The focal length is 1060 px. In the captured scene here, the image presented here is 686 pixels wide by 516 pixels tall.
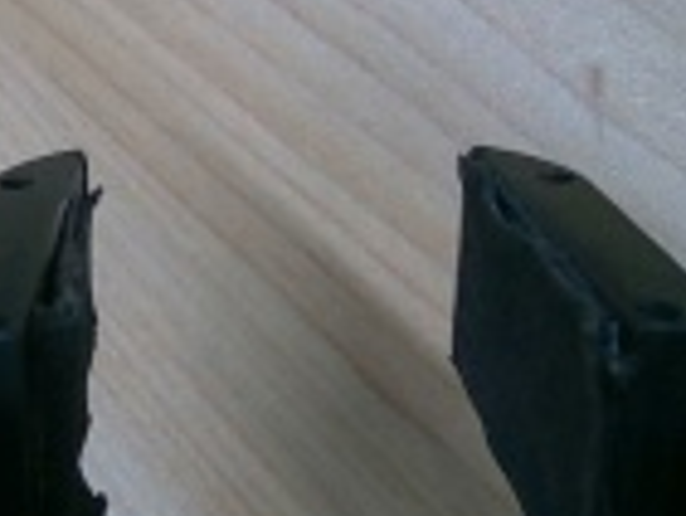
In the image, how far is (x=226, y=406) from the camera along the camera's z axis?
13.4cm

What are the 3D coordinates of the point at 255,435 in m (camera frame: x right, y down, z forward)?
(-0.011, 0.022, 0.133)

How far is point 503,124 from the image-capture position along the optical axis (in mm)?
139

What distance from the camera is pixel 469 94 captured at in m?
0.140

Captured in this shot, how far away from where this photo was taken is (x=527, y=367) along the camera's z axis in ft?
0.284

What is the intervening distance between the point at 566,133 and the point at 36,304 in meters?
0.084

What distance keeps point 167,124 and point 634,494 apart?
0.084 metres

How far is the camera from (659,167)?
0.138 metres

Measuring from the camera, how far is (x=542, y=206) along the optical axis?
88 millimetres

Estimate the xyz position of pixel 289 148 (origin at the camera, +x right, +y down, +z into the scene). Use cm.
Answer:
(-0.7, -1.5, 14.0)

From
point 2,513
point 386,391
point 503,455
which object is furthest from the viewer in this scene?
point 386,391

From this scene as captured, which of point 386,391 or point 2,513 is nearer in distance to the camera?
point 2,513

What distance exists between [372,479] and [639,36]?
6.6 centimetres

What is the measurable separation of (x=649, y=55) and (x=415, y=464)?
0.196 feet

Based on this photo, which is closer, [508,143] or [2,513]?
[2,513]

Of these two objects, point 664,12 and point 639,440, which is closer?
point 639,440

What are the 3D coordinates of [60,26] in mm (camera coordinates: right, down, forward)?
(-40, -33, 144)

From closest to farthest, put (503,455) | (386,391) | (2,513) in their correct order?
(2,513) < (503,455) < (386,391)

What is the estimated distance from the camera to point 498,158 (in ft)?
0.321

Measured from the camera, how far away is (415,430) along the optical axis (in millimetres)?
133

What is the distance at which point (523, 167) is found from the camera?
9.6 centimetres
